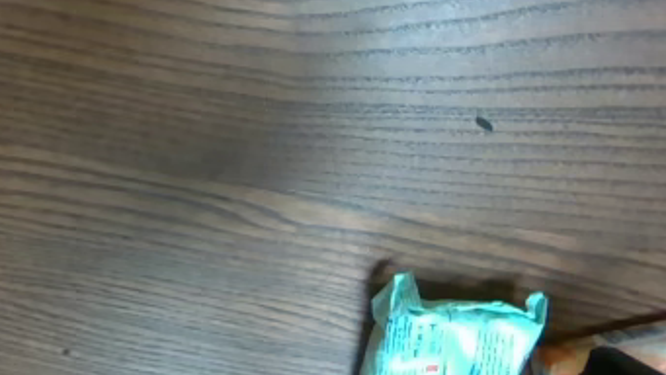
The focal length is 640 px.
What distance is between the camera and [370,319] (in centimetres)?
30.3

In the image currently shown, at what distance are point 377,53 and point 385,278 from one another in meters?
0.102

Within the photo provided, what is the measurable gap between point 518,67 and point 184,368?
0.672ft

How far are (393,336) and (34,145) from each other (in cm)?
17.5

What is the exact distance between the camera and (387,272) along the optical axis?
297 mm

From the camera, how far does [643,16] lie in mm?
274

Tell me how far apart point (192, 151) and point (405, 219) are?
3.92 inches

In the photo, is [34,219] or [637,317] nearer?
[34,219]

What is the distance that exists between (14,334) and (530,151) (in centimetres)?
25.2

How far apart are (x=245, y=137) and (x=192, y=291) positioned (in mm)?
77

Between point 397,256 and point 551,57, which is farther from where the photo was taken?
point 397,256

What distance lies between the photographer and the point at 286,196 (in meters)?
0.282

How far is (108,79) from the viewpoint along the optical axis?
10.21 inches

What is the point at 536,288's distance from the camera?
306 millimetres

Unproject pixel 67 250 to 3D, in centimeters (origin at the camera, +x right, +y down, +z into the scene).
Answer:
(-12.1, 2.9, 28.0)

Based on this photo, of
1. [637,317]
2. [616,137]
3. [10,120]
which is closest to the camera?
[10,120]

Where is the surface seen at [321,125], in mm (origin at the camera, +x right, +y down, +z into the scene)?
(-6, -27, 274)

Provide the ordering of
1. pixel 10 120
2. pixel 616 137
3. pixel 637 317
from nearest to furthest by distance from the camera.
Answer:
pixel 10 120 → pixel 616 137 → pixel 637 317

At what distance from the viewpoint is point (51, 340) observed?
0.293 metres

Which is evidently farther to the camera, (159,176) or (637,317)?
(637,317)

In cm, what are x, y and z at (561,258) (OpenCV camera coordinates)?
(10.3, 3.2, 30.3)

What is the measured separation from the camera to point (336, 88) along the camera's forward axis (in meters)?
0.270

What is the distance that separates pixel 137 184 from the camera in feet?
0.899
